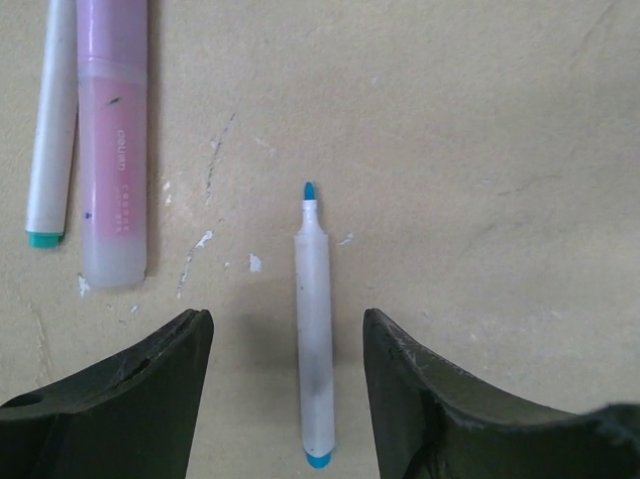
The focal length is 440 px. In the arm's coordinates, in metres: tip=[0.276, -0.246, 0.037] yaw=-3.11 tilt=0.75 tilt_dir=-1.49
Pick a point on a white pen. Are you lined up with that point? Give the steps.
White pen: pixel (57, 106)
Where the gripper would land if it went straight down: (291, 301)
Offset right in the image ~ -0.085 m
Offset up in the image ~ 0.074 m
Image right, in the arm's axes = (cos(yaw), sin(yaw)) = (cos(-3.11), sin(-3.11)) = (-1.000, -0.032)
Image up, in the arm's axes = (-sin(yaw), cos(yaw)) = (0.032, -1.000)
Move = offset right * image right + offset up * image up = -0.085 * (-1.000, -0.032) + 0.074 * (0.032, -1.000) = (0.087, -0.071) m
Target = tip + move = (0.276, -0.246) + (0.087, -0.071) = (0.363, -0.317) m
Length of the move = sqrt(0.087**2 + (-0.071)**2) = 0.112 m
Lined up (within 0.02 m)? 0.112 >= 0.02, so no
